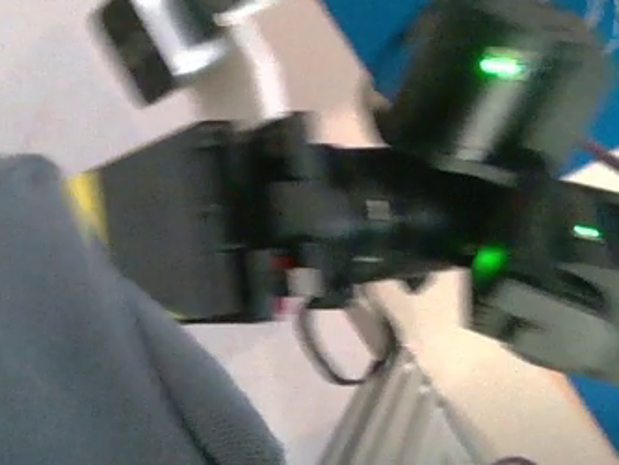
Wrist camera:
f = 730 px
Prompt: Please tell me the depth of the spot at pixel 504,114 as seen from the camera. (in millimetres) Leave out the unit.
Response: 249

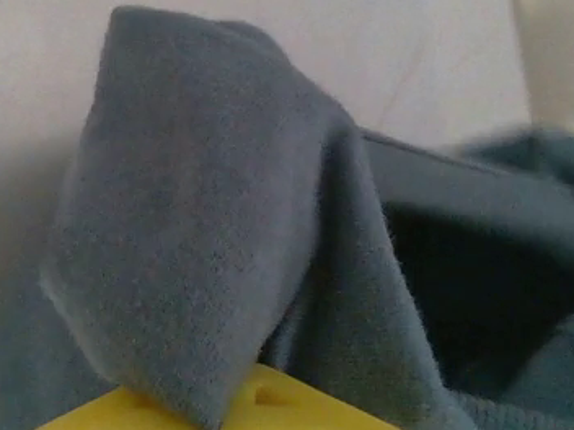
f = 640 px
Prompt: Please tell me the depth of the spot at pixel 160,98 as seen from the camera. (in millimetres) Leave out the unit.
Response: 89

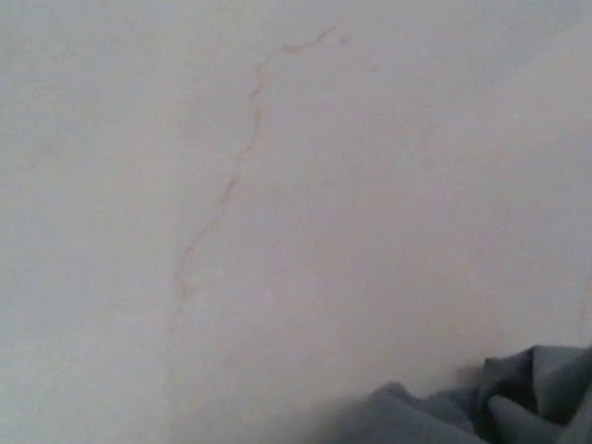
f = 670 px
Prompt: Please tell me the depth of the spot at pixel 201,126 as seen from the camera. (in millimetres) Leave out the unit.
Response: 350

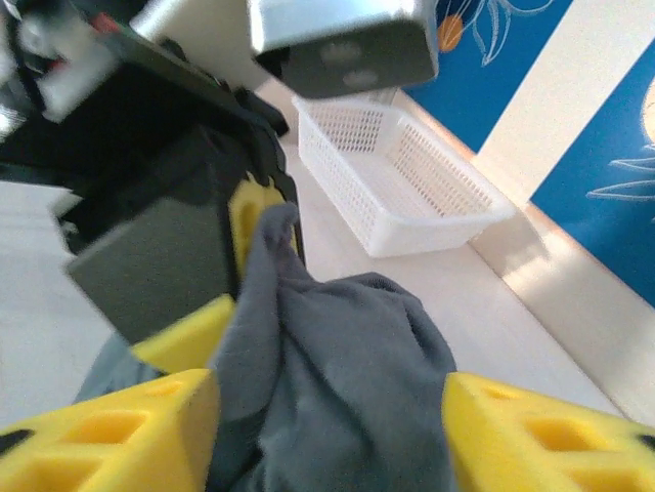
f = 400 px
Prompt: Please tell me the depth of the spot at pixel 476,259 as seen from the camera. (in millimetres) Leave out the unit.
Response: 674

